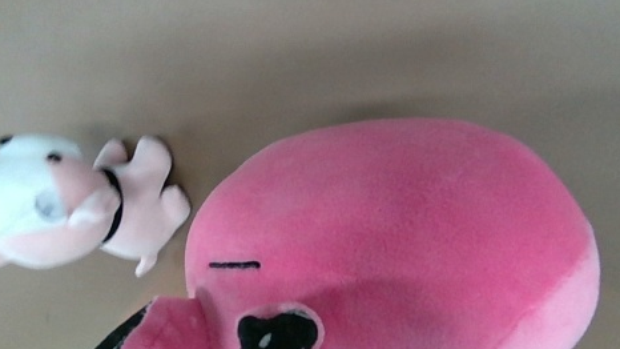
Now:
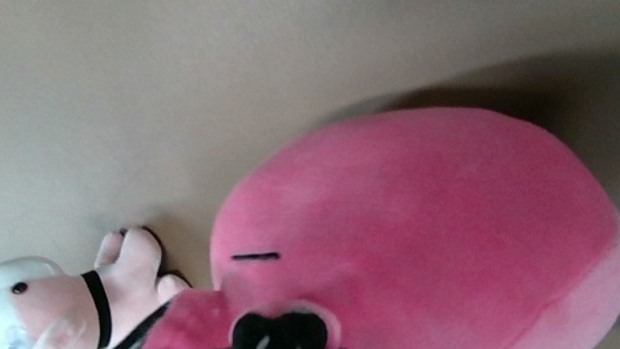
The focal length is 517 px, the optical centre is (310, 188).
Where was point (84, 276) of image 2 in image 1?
[100, 168]
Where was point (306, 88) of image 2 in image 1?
[392, 24]
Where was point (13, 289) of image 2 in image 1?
[48, 157]
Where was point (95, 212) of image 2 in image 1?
[95, 120]
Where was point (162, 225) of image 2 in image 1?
[180, 136]
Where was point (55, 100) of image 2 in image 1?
out of view
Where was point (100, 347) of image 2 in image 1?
[107, 237]
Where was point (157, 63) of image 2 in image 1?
out of view
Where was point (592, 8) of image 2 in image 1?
out of view
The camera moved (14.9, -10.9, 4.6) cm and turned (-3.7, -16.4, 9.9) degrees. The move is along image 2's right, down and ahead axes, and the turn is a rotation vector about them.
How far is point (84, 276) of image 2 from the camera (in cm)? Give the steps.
Match in image 1: (100, 168)
Lens distortion: small
Corrected for the turn = (100, 168) rotated by (3.7, 16.4, -9.9) degrees = (254, 159)
Shift in x = 254 - 84 = 170 px
Pixels from centre = 254 - 310 = -56 px
Depth = (focal length × move right - pixels from centre × move ahead) / shift = (517 × 14.9 - (-56) × 4.6) / 170 = (7703.3 - (-257.6)) / 170 = 7960.9 / 170 = 46.8 cm
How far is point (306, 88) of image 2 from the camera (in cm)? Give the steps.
Match in image 1: (392, 24)
Lens distortion: small
Corrected for the turn = (392, 24) rotated by (3.7, 16.4, -9.9) degrees = (522, -56)
Shift in x = 522 - 306 = 216 px
Pixels from centre = 522 - 310 = 212 px
Depth = (focal length × move right - pixels from centre × move ahead) / shift = (517 × 14.9 - 212 × 4.6) / 216 = (7703.3 - 975.2) / 216 = 6728.1 / 216 = 31.1 cm
